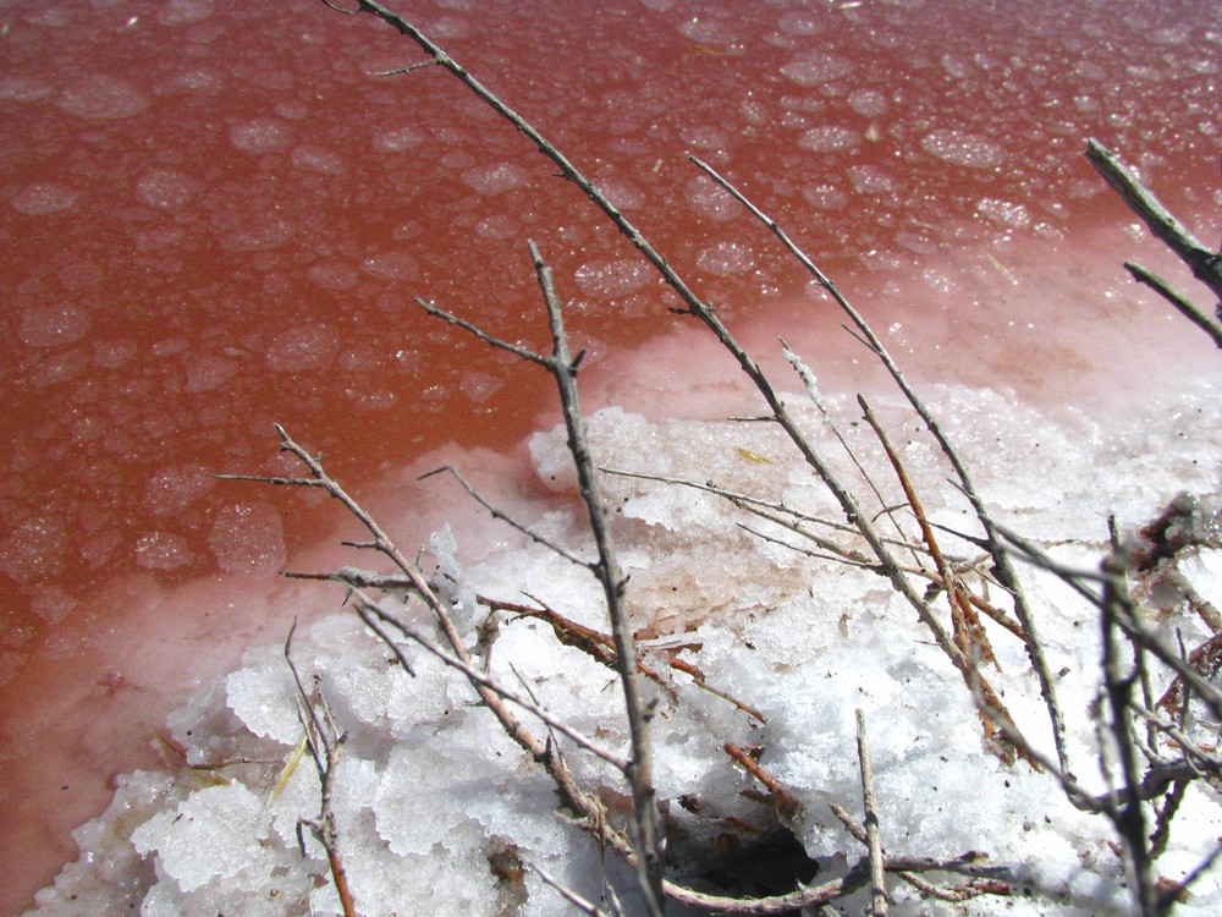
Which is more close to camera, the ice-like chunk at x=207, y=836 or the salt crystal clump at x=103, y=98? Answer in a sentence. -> Between the ice-like chunk at x=207, y=836 and the salt crystal clump at x=103, y=98, the lens is nearest to the ice-like chunk.
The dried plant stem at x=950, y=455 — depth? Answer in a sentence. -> The distance between the lens and the dried plant stem at x=950, y=455 is 49.7 centimetres.
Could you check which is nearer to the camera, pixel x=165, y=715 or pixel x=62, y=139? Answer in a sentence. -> The nearer to the camera, of pixel x=165, y=715 and pixel x=62, y=139, is pixel x=165, y=715.
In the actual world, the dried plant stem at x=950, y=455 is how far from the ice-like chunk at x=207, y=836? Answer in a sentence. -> The straight-line distance between the dried plant stem at x=950, y=455 and the ice-like chunk at x=207, y=836 is 33.2 centimetres.
